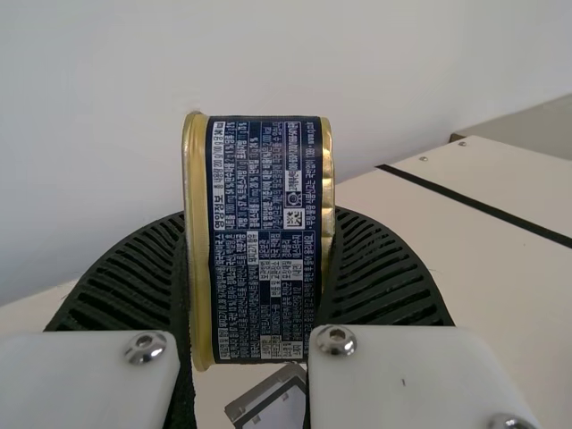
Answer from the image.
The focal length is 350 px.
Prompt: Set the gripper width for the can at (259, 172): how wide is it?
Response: roughly 4.4 centimeters

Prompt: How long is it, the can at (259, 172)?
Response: It's about 7.8 centimeters long.

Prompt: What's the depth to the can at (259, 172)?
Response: Around 10.4 centimeters.

